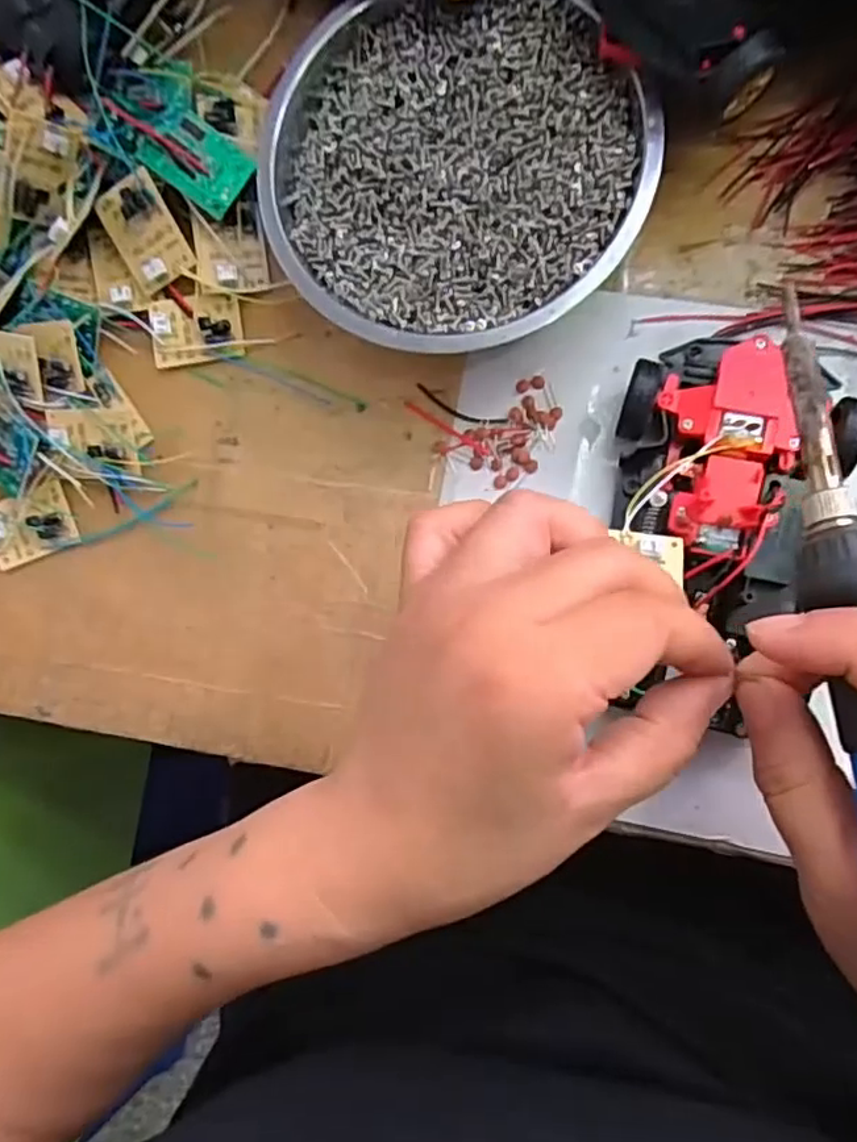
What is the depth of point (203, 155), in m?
0.307
